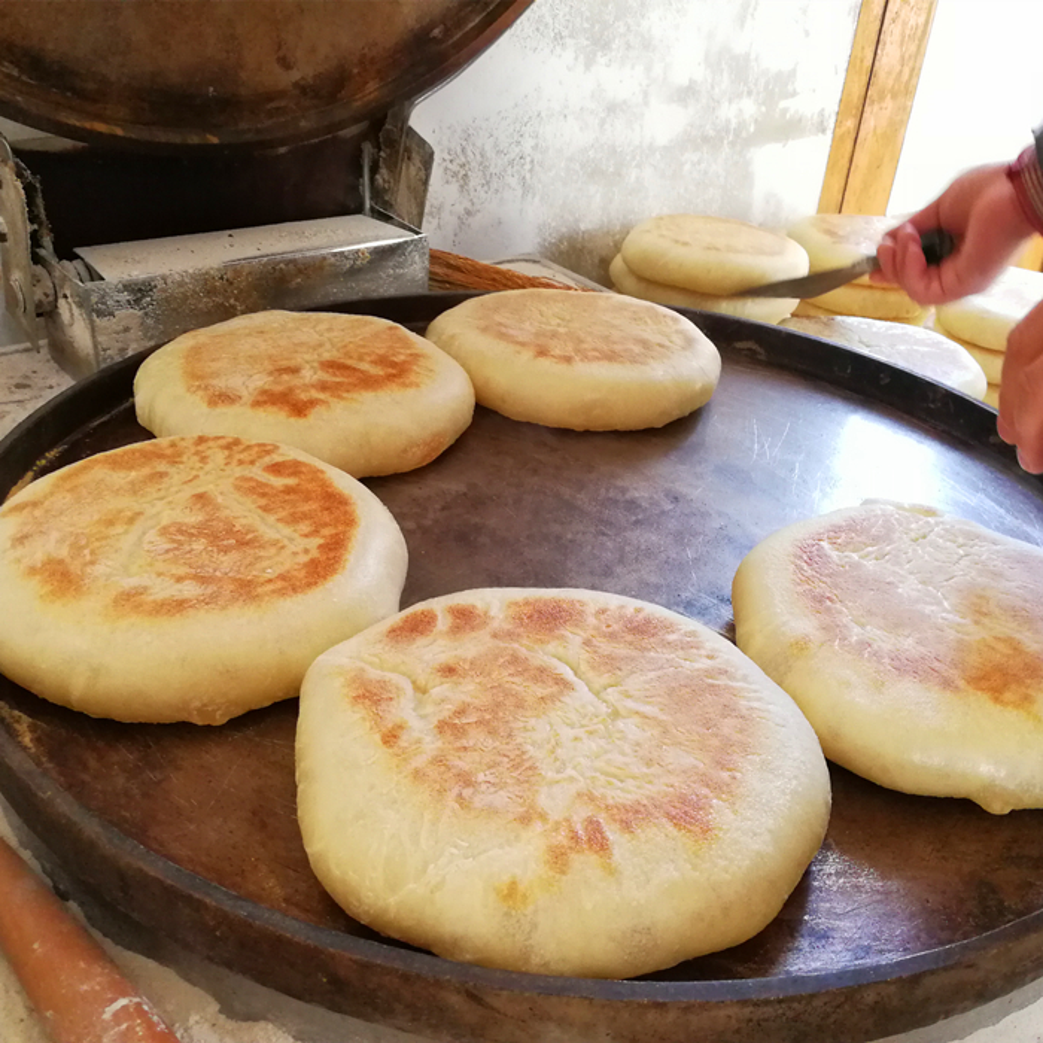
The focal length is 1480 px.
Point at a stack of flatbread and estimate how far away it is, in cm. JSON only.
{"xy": [900, 349], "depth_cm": 140.6}
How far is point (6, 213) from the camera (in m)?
1.022
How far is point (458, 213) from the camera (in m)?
1.426
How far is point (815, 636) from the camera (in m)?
0.773
